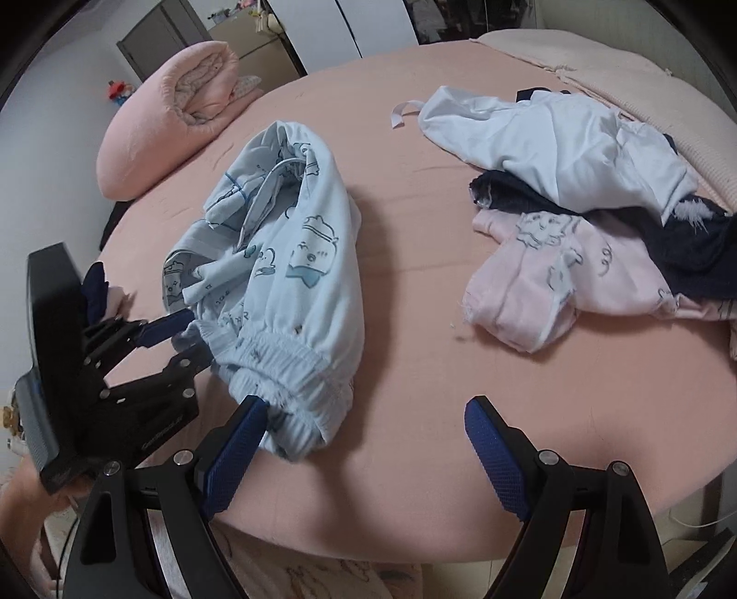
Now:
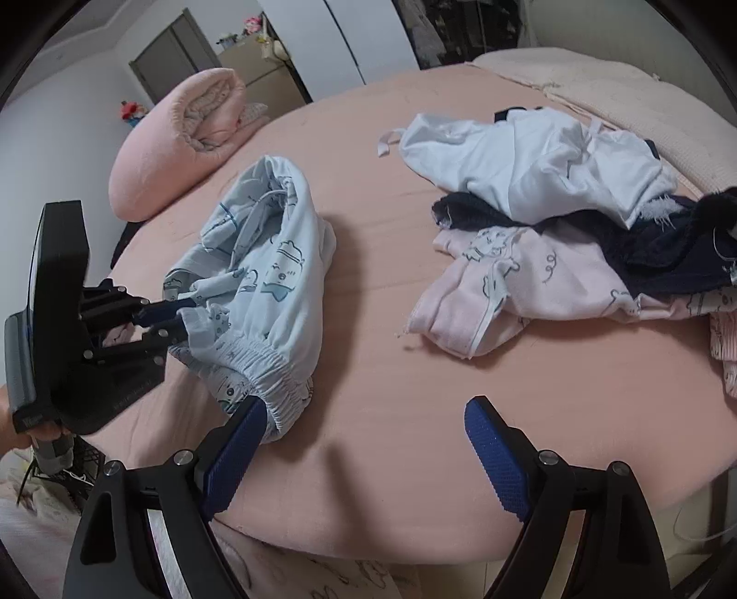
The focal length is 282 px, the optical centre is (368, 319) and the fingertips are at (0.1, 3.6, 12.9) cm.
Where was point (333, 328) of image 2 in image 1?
[368, 315]
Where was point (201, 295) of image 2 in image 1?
[210, 283]
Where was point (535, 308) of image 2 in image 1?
[593, 302]
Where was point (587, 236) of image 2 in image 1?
[632, 231]
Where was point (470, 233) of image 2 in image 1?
[511, 215]
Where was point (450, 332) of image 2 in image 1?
[517, 325]
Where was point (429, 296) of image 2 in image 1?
[491, 285]
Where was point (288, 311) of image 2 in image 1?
[324, 300]
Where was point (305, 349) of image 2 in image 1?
[348, 345]
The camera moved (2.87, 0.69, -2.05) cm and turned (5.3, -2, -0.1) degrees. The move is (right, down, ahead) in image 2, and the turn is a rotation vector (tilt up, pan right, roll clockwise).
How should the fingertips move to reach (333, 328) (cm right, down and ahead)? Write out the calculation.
In image 1: (368, 315)
Lens distortion: small
Corrected for the turn = (368, 315) rotated by (-5.3, 2, 0.1) degrees = (378, 341)
Parallax in x = 378 - 333 = 45 px
Pixels from centre = 378 - 368 = 10 px
Depth = (focal length × move right - pixels from centre × move ahead) / parallax = (282 × 2.87 - 10 × (-2.05)) / 45 = (809.34 - (-20.5)) / 45 = 829.84 / 45 = 18.4 cm
Right of the camera = (x - centre x) × depth / focal length = (333 - 368) × 18.4 / 282 = -2.3 cm
Down from the camera = (y - centre y) × depth / focal length = (328 - 319) × 18.4 / 282 = 0.6 cm
Offset = (right, down, depth) - fingertips = (-2.3, 0.6, 18.4) - (0.1, 3.6, 12.9) = (-2.4, -3.0, 5.5) cm
Is that point where the fingertips would close? no
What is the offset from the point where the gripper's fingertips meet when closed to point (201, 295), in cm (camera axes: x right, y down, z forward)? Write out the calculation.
In image 1: (210, 283)
Lens distortion: too large to triangulate
Depth ≈ 21.6 cm
Right of the camera ≈ -14.8 cm
Down from the camera ≈ -2.1 cm
Offset = (right, down, depth) - fingertips = (-14.8, -2.1, 21.6) - (0.1, 3.6, 12.9) = (-14.9, -5.7, 8.7) cm
Is that point where the fingertips would close? no
